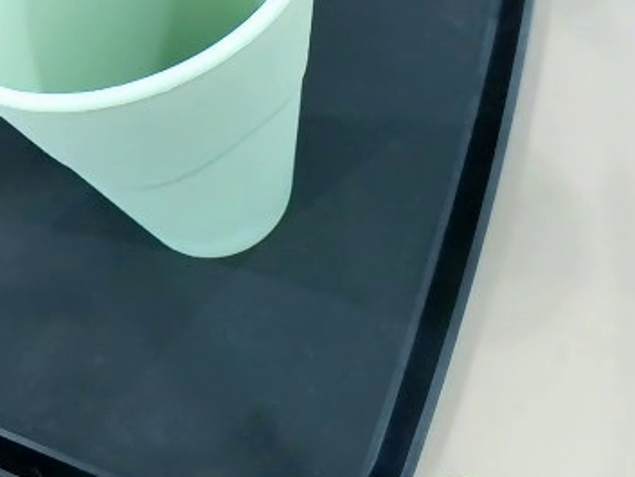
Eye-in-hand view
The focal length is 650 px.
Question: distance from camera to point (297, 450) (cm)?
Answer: 24.1cm.

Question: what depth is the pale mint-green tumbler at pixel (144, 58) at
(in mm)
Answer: 218mm.

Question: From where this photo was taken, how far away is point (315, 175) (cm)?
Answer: 27.0cm.

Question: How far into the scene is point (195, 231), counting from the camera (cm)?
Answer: 20.9cm.

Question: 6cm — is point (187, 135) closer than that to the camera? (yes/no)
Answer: No.

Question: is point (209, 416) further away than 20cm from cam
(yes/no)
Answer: Yes.

